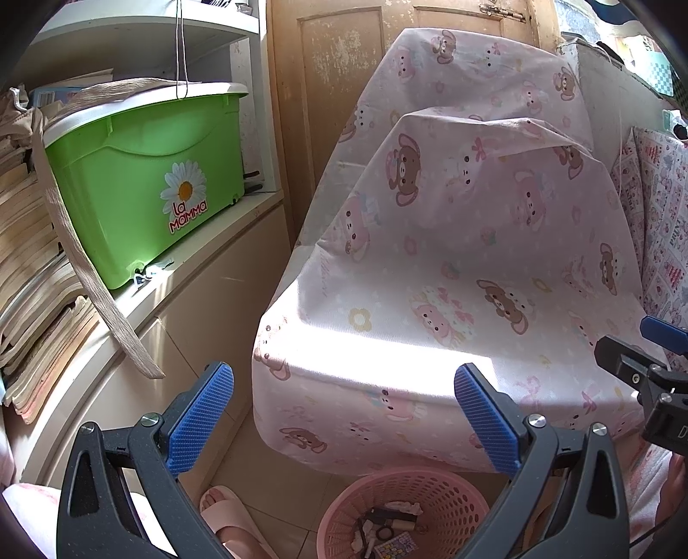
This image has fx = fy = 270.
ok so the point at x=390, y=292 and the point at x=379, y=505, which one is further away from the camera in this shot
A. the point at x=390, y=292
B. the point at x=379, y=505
B.

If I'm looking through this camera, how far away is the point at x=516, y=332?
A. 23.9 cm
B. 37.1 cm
A.

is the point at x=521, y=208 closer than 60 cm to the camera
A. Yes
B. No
A.

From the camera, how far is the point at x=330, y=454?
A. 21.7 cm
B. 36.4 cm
B.

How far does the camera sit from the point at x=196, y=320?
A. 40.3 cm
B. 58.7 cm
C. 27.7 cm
A.

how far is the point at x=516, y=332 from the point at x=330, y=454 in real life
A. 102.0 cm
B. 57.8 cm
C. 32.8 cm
C.

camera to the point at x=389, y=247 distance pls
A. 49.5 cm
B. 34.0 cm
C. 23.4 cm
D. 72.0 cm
B.

